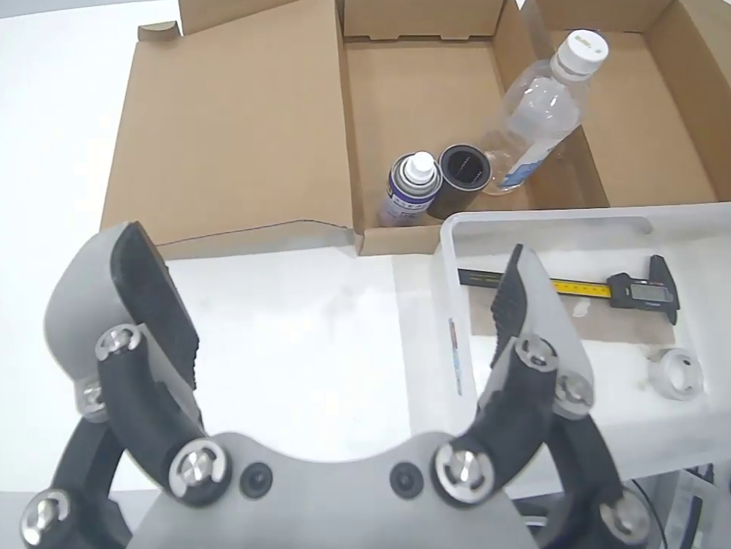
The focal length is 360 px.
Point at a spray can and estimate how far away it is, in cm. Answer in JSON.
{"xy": [416, 174], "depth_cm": 28.9}
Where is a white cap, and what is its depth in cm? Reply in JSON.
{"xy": [582, 53], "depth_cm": 23.6}
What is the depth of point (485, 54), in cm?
46.9
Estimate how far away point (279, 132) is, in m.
0.37
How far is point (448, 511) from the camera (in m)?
0.06
